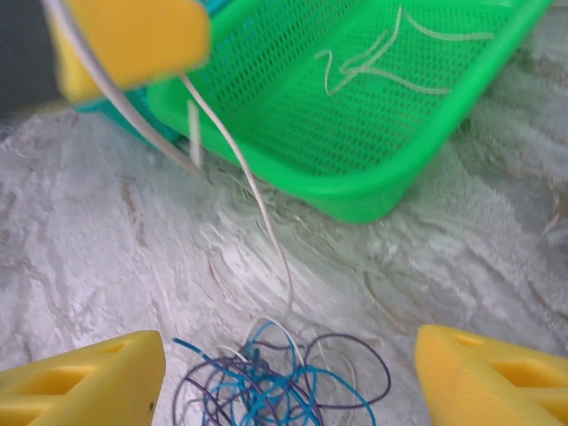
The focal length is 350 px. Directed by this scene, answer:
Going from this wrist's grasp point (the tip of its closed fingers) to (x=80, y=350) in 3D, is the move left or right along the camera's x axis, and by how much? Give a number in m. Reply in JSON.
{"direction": "left", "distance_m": 0.048}

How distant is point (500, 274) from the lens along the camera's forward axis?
0.750 ft

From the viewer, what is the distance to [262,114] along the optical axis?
1.266 ft

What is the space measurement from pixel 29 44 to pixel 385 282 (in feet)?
0.762

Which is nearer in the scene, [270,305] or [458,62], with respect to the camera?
[270,305]

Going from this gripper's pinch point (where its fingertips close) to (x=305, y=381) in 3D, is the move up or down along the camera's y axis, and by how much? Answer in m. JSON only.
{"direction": "down", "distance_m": 0.075}

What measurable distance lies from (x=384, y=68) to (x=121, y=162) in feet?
1.073

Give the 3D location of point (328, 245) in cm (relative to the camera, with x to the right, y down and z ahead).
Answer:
(3.5, 2.6, 27.9)

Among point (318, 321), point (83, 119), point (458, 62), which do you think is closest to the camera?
point (318, 321)

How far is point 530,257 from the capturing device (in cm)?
22.9

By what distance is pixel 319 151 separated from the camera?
32.9 centimetres

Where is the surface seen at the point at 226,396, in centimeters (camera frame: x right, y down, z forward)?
(-4.0, 12.6, 23.8)

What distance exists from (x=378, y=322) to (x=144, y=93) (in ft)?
0.947

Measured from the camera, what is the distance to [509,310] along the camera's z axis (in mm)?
216

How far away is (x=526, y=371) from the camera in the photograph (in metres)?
0.071

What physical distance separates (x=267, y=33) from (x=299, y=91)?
7.0 cm

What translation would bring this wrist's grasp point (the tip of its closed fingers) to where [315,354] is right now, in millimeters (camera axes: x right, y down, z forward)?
(20, 61, 143)

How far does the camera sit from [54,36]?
0.078 metres

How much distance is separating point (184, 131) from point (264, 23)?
18.2cm

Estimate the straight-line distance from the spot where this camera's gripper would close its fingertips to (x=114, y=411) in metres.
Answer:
0.043

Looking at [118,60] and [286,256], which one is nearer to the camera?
[118,60]

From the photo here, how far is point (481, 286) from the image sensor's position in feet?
0.749

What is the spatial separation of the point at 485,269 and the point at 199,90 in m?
0.294

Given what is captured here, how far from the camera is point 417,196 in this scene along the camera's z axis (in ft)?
0.915

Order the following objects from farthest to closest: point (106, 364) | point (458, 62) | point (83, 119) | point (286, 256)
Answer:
point (83, 119) → point (458, 62) → point (286, 256) → point (106, 364)

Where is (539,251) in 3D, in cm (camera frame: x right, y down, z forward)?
(17.0, 2.5, 22.9)

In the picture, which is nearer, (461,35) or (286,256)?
(286,256)
